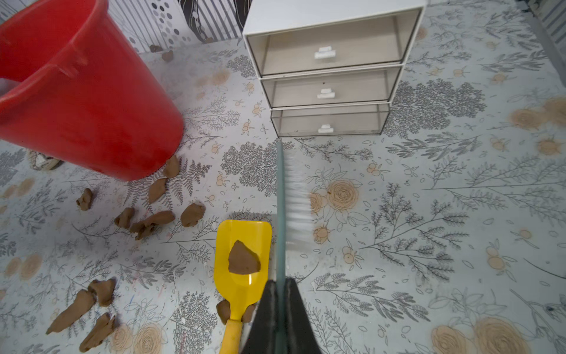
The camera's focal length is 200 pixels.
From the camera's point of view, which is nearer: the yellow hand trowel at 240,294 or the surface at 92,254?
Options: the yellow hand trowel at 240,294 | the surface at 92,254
the yellow hand trowel at 240,294

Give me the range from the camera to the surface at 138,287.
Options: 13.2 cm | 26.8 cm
26.8 cm

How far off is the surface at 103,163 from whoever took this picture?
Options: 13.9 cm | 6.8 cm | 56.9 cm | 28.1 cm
28.1 cm

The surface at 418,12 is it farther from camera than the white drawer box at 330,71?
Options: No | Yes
No

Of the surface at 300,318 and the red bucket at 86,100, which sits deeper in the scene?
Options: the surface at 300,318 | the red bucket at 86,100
the red bucket at 86,100

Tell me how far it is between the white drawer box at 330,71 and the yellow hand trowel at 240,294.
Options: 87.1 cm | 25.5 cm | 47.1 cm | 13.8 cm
25.5 cm

